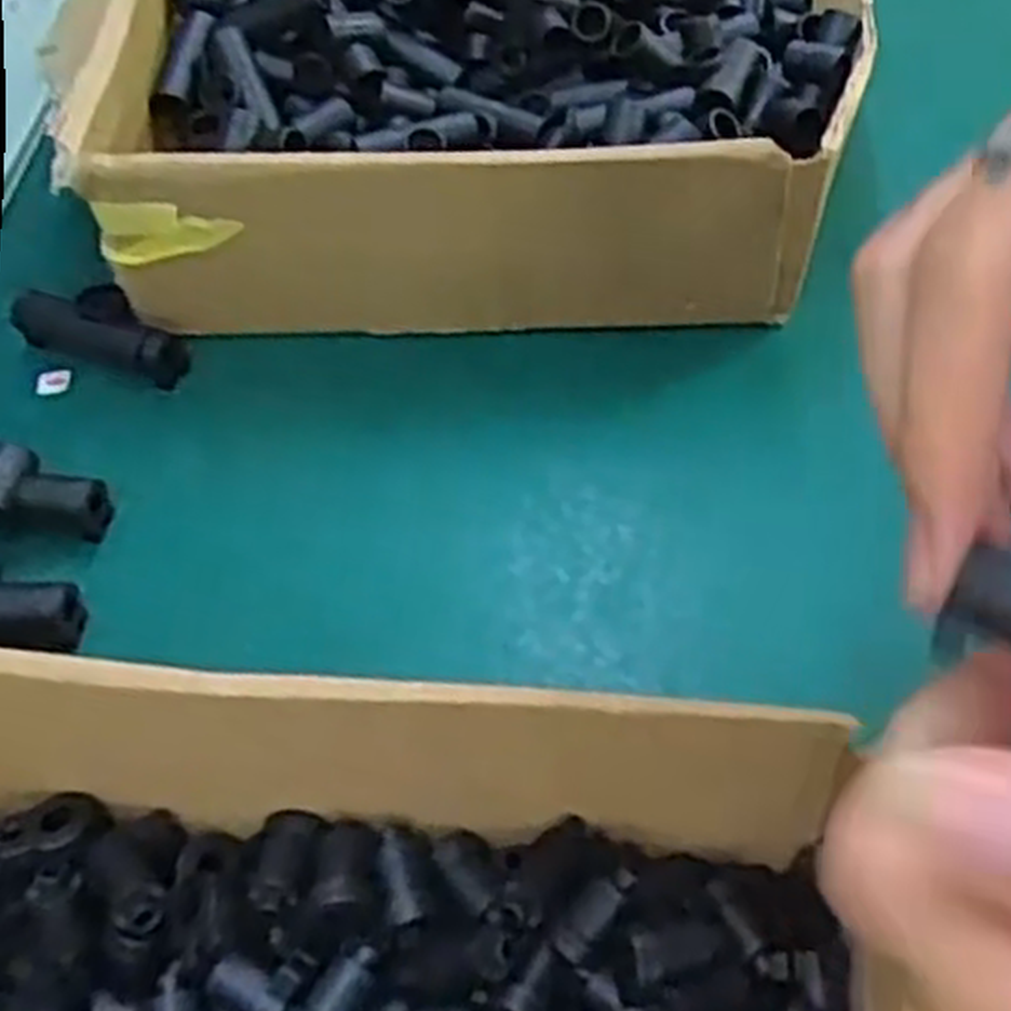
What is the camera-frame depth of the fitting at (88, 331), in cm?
37.2
